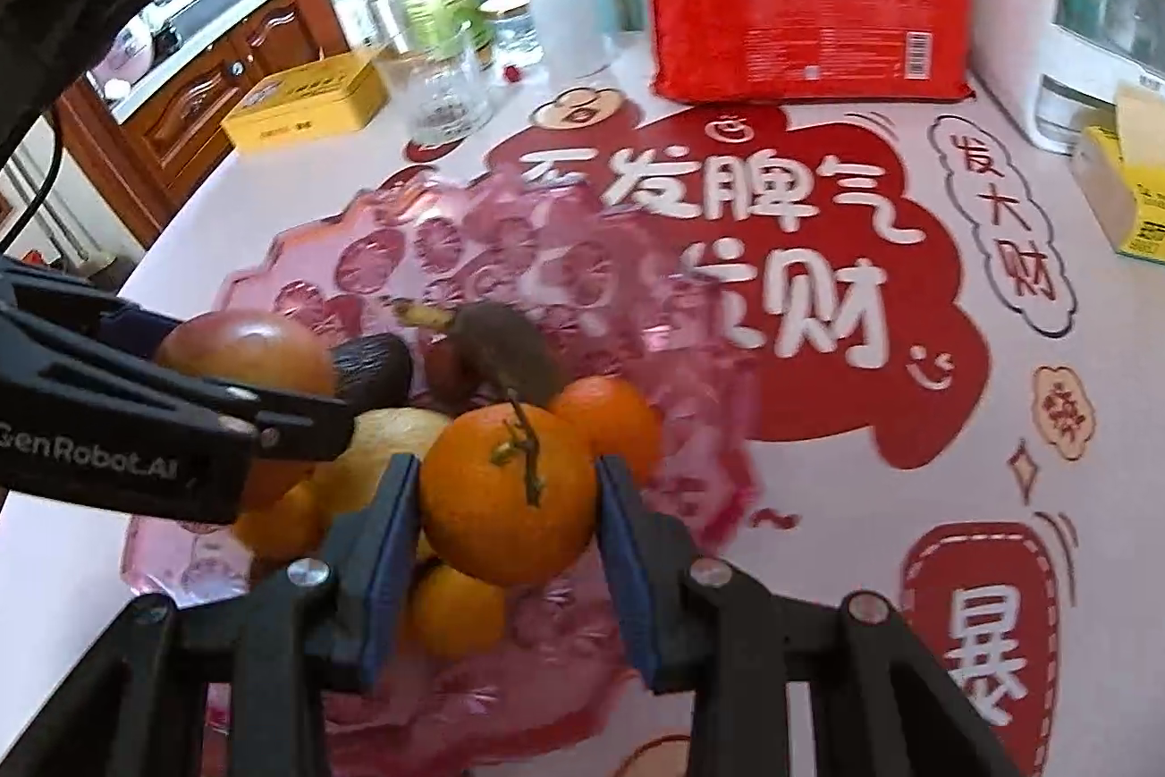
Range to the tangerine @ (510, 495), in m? 0.10
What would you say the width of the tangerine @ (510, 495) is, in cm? 4
